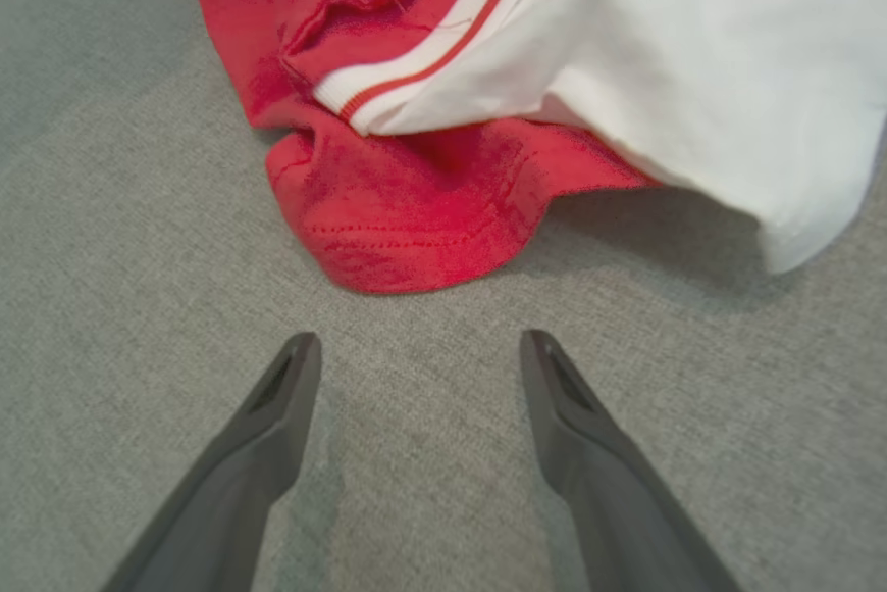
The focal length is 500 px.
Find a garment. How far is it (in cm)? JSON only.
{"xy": [716, 49], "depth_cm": 9.8}
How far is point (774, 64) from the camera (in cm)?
9.9
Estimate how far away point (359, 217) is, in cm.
12.6
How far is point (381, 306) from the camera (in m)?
0.130
